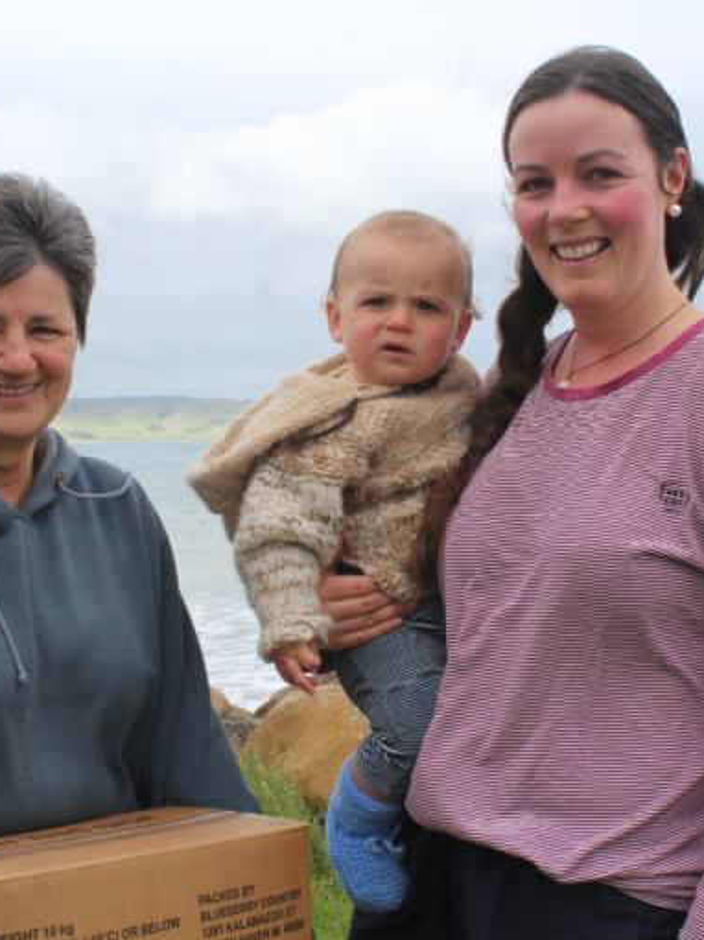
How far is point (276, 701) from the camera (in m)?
6.516
